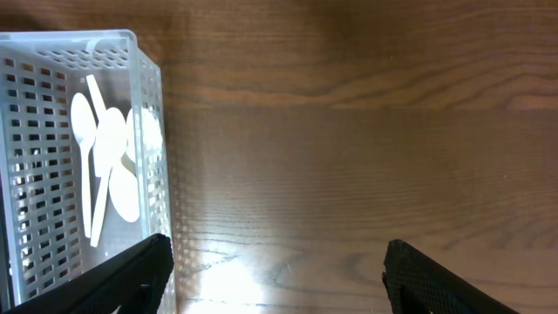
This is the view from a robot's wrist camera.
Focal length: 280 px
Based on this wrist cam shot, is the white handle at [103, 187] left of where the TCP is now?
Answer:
Yes.
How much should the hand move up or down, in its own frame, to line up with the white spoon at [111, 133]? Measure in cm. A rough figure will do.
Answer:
down 4
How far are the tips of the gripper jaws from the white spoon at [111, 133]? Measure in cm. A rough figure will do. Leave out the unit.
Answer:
30
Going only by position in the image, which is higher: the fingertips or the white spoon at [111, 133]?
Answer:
The white spoon at [111, 133].
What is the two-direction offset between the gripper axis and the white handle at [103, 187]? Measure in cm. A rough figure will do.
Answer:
left 20, down 10
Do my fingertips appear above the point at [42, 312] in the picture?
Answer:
Yes.
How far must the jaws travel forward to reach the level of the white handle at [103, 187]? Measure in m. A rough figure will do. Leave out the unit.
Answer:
0.21
